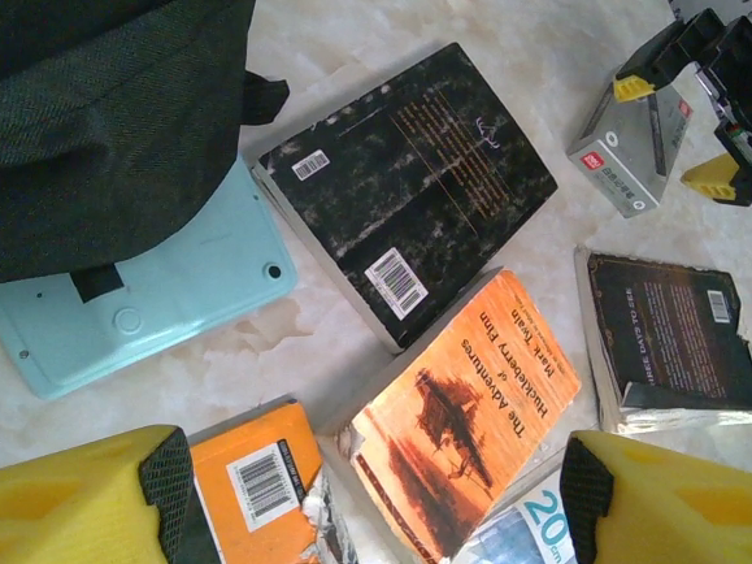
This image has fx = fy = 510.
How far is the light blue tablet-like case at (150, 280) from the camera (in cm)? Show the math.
Real size ≈ 14.5 cm
Endpoints: (8, 352), (273, 219)
Size in the image = √((273 - 8)² + (352 - 219)²) = 297 px
Depth = focal length × real size / size in the image = 510 × 14.5 / 297 = 24.9 cm
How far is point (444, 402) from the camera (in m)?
0.305
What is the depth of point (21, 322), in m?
0.230
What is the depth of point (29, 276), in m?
0.208
